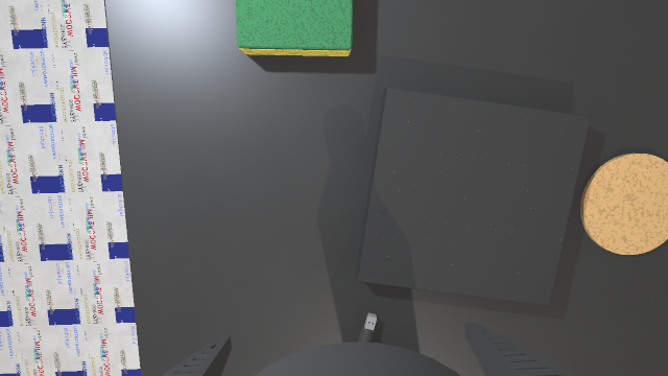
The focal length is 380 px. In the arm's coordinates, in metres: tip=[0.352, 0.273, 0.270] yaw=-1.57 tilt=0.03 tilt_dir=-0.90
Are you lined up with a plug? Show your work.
Plug: at (367, 329)
Spot straight below the gripper: (336, 228)
Error right in the picture ≈ 0.023 m
Error up in the picture ≈ -0.091 m
Picture right, in the arm's axes = (cos(yaw), sin(yaw)) = (cos(-1.57), sin(-1.57)) = (0.001, -1.000)
Picture up, in the arm's axes = (-sin(yaw), cos(yaw)) = (1.000, 0.001)
Move = error right · picture right + error up · picture up = 0.023 · (0.001, -1.000) + (-0.091) · (1.000, 0.001) = (-0.091, -0.023) m
Goal = tip + move = (0.352, 0.273) + (-0.091, -0.023) = (0.261, 0.250) m
Length of the move = √((-0.091)² + (-0.023)²) = 0.094 m
Lined up (within 0.02 m)? 0.094 ≥ 0.02, so no
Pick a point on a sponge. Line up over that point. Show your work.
Sponge: at (294, 27)
Spot straight below the gripper: (336, 228)
Error right in the picture ≈ -0.022 m
Error up in the picture ≈ 0.162 m
Picture right, in the arm's axes = (cos(yaw), sin(yaw)) = (cos(-1.57), sin(-1.57)) = (0.001, -1.000)
Picture up, in the arm's axes = (-sin(yaw), cos(yaw)) = (1.000, 0.001)
Move = error right · picture right + error up · picture up = -0.022 · (0.001, -1.000) + 0.162 · (1.000, 0.001) = (0.162, 0.022) m
Goal = tip + move = (0.352, 0.273) + (0.162, 0.022) = (0.514, 0.295) m
Length of the move = √(0.162² + 0.022²) = 0.163 m
Lined up to begin with (within 0.02 m)? 0.163 ≥ 0.02, so no
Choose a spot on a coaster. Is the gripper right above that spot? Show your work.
Coaster: at (627, 204)
Spot straight below the gripper: (336, 228)
Error right in the picture ≈ 0.256 m
Error up in the picture ≈ 0.005 m
Picture right, in the arm's axes = (cos(yaw), sin(yaw)) = (cos(-1.57), sin(-1.57)) = (0.001, -1.000)
Picture up, in the arm's axes = (-sin(yaw), cos(yaw)) = (1.000, 0.001)
Move = error right · picture right + error up · picture up = 0.256 · (0.001, -1.000) + 0.005 · (1.000, 0.001) = (0.005, -0.256) m
Goal = tip + move = (0.352, 0.273) + (0.005, -0.256) = (0.357, 0.017) m
Length of the move = √(0.005² + (-0.256)²) = 0.256 m
Lined up (within 0.02 m)? 0.256 ≥ 0.02, so no
